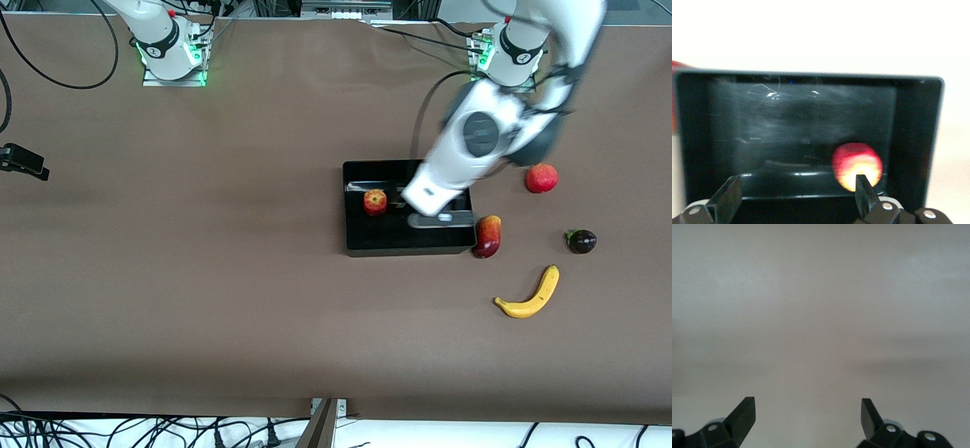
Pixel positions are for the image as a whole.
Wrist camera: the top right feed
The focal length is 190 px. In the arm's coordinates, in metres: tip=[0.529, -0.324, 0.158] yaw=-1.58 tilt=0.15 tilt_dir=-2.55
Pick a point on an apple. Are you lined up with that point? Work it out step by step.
Apple: pixel (857, 166)
Spot straight below the gripper: (796, 122)
Gap right in the picture ≈ 0.089 m
Gap up in the picture ≈ -0.054 m
Picture right, in the arm's axes = (cos(yaw), sin(yaw)) = (cos(-1.58), sin(-1.58)) = (-0.009, -1.000)
Picture up, in the arm's axes = (-sin(yaw), cos(yaw)) = (1.000, -0.009)
Move = gap right * picture right + gap up * picture up = 0.089 * (-0.009, -1.000) + (-0.054) * (1.000, -0.009) = (-0.055, -0.089) m
New position = tip + move = (0.529, -0.324) + (-0.055, -0.089) = (0.474, -0.413) m
Distance to move = sqrt((-0.055)^2 + (-0.089)^2) = 0.105 m
Lined up (within 0.02 m)? 0.105 >= 0.02, so no
